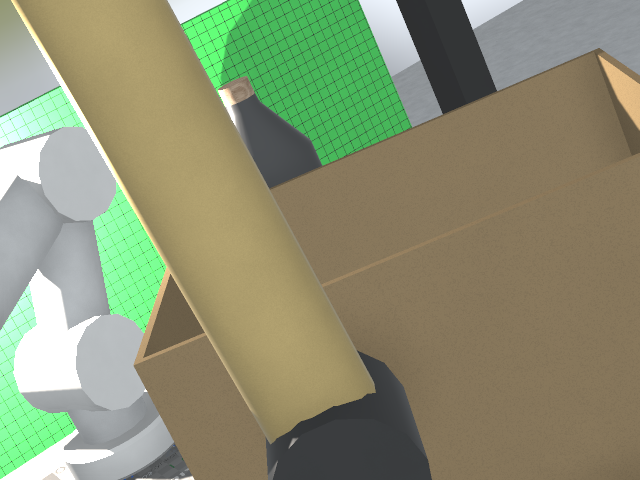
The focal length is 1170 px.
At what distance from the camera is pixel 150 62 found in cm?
60.0

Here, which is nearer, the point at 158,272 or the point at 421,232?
the point at 421,232

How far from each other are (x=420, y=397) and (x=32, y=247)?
46.7 cm

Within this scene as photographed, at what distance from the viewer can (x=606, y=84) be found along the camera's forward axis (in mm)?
1010

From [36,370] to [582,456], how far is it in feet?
1.916

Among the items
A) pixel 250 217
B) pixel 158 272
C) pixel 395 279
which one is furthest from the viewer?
pixel 158 272

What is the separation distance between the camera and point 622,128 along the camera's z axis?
1.023 metres

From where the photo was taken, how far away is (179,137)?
61.0cm

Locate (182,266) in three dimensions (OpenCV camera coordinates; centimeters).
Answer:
(-7.5, 1.4, 63.9)

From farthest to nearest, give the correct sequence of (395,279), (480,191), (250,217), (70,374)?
(70,374)
(480,191)
(395,279)
(250,217)

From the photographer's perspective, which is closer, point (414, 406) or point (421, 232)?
point (414, 406)

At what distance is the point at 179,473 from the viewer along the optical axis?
1.121m

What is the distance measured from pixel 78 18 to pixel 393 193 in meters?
0.496

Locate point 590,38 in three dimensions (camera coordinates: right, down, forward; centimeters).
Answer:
(116.5, -86.8, 504.9)

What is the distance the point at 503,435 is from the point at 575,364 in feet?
0.226

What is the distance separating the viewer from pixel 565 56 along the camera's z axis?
4.950 metres

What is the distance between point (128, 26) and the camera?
0.593 metres

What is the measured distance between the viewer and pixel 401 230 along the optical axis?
1053 mm

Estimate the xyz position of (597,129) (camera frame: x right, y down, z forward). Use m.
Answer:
(0.243, -0.097, 1.026)

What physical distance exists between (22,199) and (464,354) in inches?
20.41

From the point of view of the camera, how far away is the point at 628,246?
2.458 feet

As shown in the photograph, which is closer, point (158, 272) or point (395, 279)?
point (395, 279)

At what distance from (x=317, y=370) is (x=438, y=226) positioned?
421 millimetres
